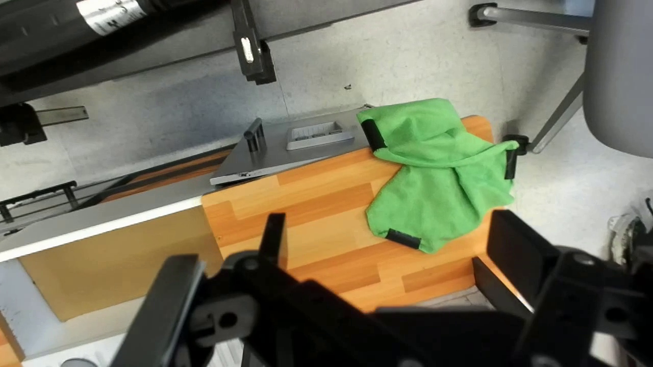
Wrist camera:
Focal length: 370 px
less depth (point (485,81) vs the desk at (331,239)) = desk at (331,239)
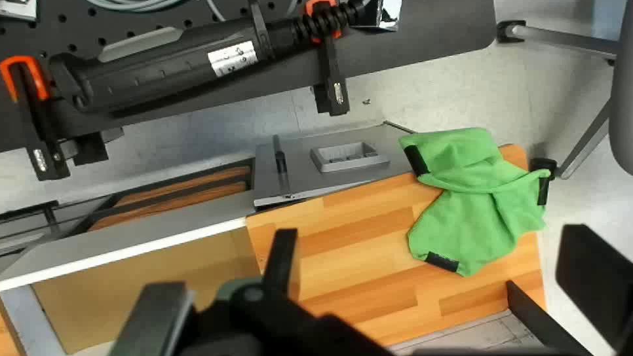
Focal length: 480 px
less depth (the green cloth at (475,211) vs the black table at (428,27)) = black table
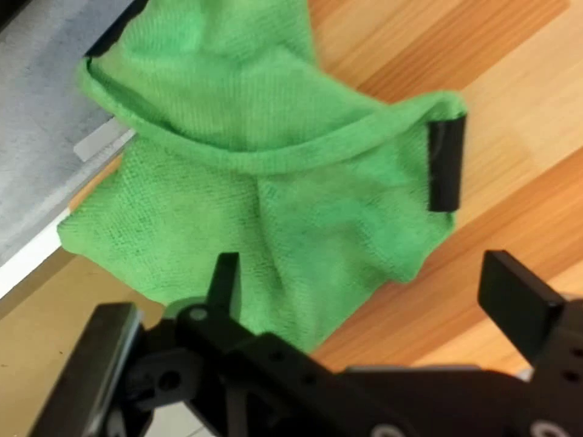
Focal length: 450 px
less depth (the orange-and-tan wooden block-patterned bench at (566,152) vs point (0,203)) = orange-and-tan wooden block-patterned bench at (566,152)
